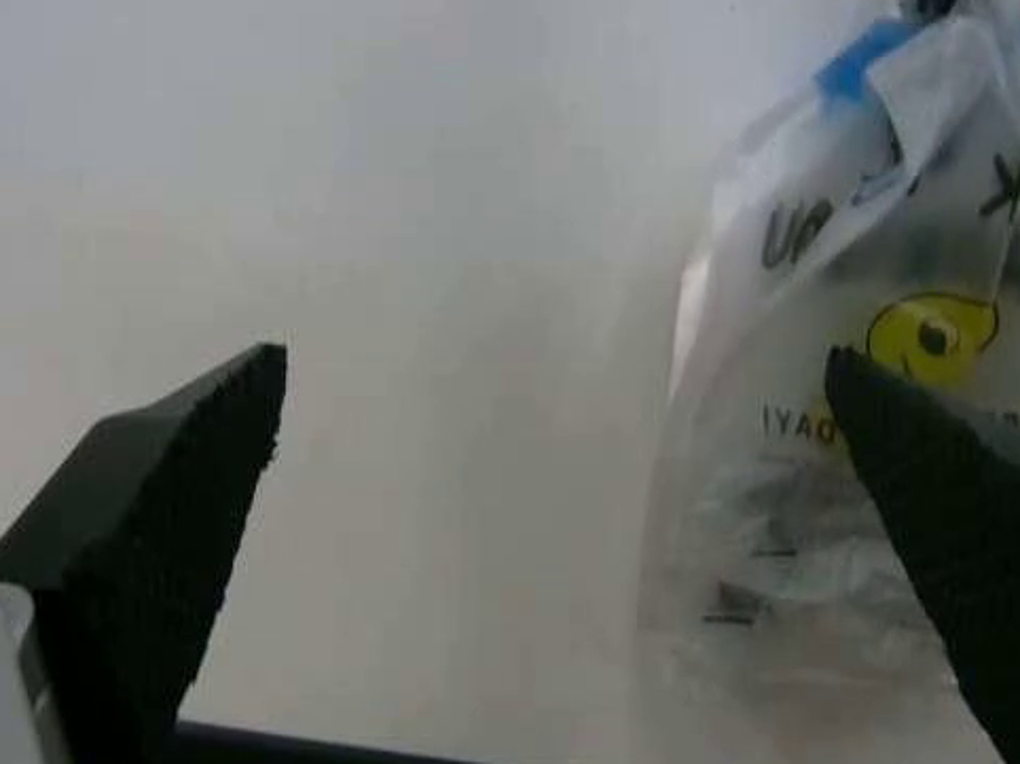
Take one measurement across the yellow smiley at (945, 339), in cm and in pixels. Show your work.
Actual size ~ 8.4 cm
Edges: (868, 339), (991, 339)
Size in pixels = 991 - 868 = 123 px
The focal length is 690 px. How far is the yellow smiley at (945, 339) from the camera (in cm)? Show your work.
Depth = focal length * actual size / size in pixels = 690 * 8.4 / 123 = 47.1 cm
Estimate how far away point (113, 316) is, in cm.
56.2
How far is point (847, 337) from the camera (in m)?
0.469
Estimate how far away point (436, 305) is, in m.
0.537
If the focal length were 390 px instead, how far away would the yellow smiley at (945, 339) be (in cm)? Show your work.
Depth = focal length * actual size / size in pixels = 390 * 8.4 / 123 = 26.6 cm
